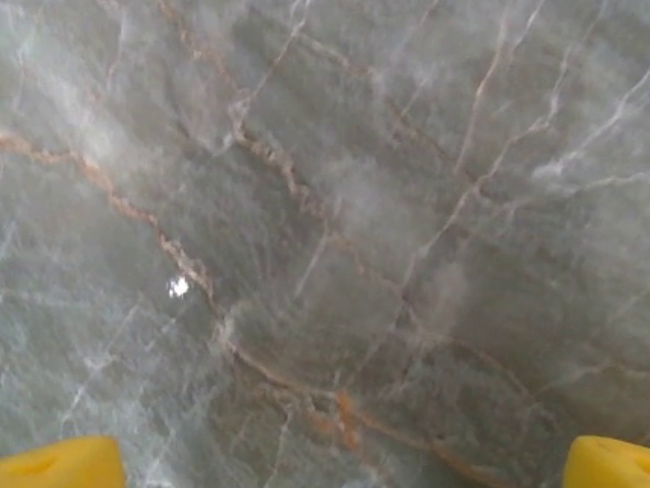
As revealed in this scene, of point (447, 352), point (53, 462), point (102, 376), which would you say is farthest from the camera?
point (102, 376)

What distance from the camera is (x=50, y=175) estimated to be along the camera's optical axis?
0.414 ft

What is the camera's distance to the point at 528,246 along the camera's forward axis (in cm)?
9.9

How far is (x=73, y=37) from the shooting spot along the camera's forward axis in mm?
124

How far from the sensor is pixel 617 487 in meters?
0.076

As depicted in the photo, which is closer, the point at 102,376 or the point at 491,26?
the point at 491,26

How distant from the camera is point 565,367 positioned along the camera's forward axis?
0.097 meters

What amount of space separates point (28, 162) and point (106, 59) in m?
0.028

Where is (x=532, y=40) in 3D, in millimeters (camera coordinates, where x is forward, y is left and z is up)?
(98, -35, 34)

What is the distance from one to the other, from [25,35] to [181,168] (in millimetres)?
48

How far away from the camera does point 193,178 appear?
0.382ft

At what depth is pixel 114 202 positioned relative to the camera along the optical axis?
12.2cm

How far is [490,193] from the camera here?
0.100m

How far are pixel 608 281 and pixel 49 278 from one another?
10.9cm

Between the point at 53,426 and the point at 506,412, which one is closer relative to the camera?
the point at 506,412

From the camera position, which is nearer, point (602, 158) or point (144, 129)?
point (602, 158)

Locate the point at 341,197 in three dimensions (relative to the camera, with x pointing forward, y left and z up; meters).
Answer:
(0.108, -0.003, 0.008)

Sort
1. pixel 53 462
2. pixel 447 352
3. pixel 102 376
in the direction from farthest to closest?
pixel 102 376
pixel 447 352
pixel 53 462

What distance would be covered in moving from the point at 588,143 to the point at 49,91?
0.352 feet

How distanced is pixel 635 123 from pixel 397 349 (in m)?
0.055

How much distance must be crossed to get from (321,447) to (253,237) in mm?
41

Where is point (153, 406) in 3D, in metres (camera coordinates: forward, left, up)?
(0.119, 0.034, -0.033)

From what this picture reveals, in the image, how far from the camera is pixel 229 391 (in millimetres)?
115
